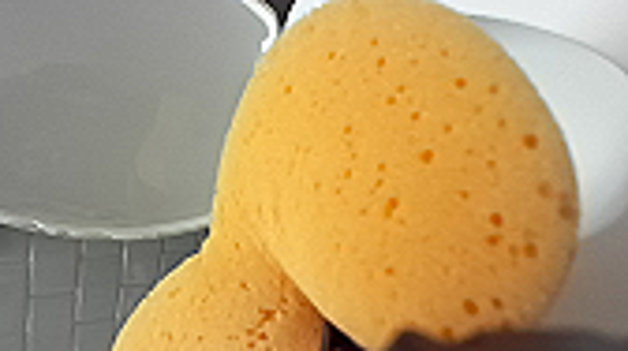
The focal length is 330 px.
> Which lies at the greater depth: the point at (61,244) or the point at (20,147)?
the point at (61,244)
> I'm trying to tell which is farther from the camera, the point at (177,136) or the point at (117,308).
the point at (117,308)
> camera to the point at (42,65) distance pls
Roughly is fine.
37 centimetres
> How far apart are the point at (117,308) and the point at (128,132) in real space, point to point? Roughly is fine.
51 centimetres
